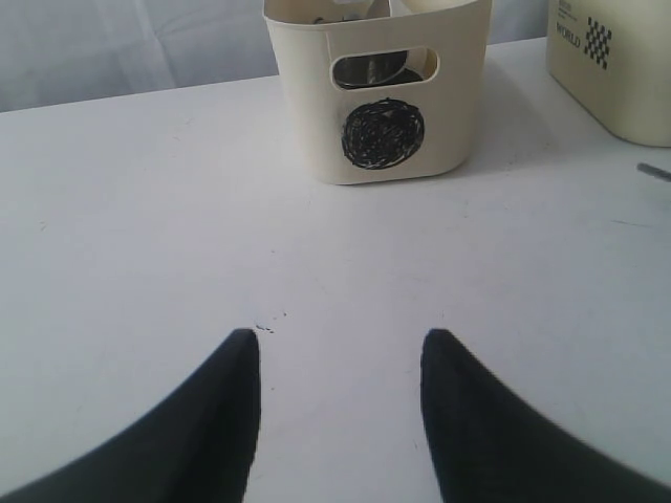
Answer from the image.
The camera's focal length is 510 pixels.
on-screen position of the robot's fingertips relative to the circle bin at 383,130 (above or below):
below
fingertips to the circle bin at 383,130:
309 mm
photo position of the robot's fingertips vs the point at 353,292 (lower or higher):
lower
